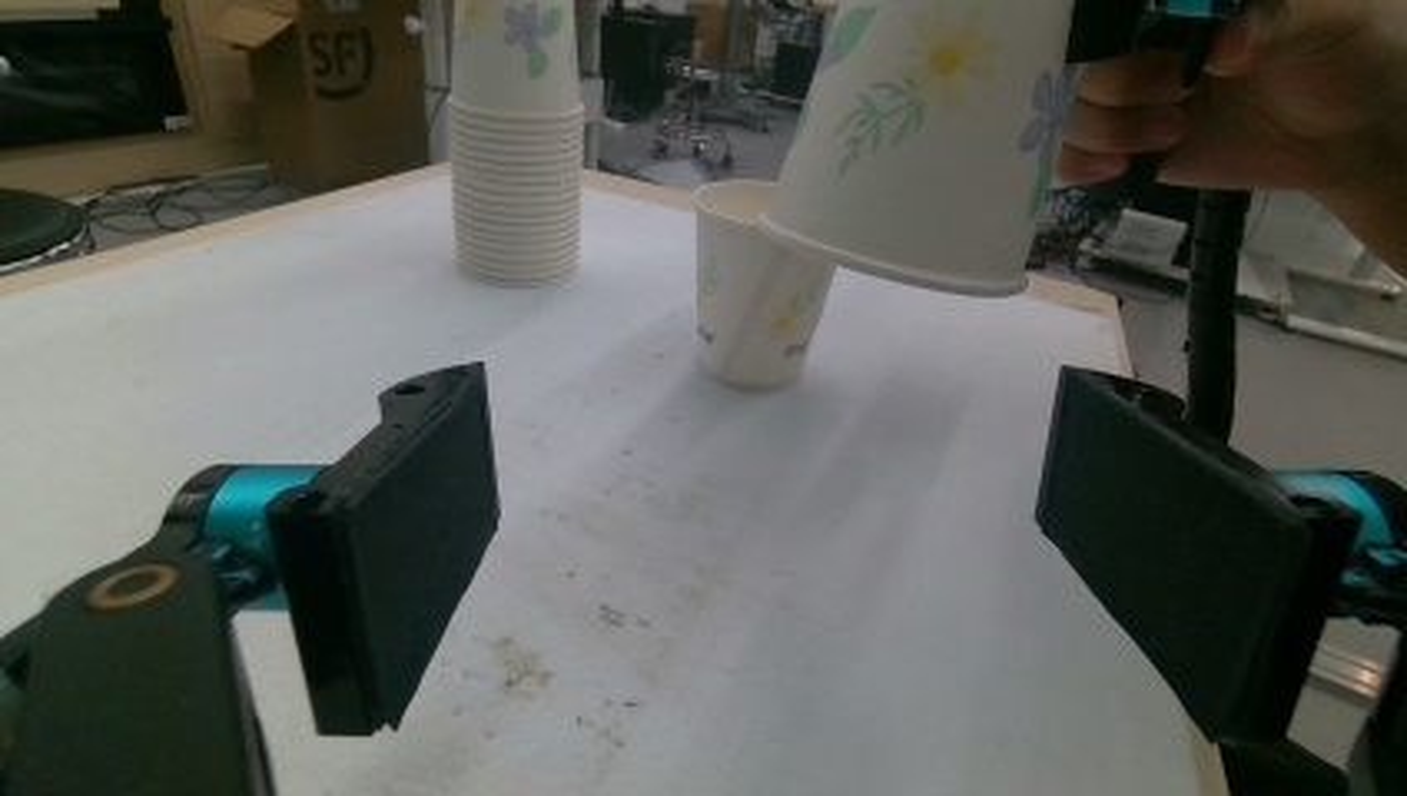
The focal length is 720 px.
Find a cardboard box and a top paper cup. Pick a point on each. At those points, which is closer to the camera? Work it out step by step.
Cardboard box: pixel (333, 51), depth ≈ 216.7 cm
Top paper cup: pixel (516, 34), depth ≈ 34.4 cm
Comparison: 34.4 < 216.7
Answer: top paper cup
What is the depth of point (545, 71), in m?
0.36
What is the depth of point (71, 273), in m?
0.36
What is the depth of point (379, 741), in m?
0.17
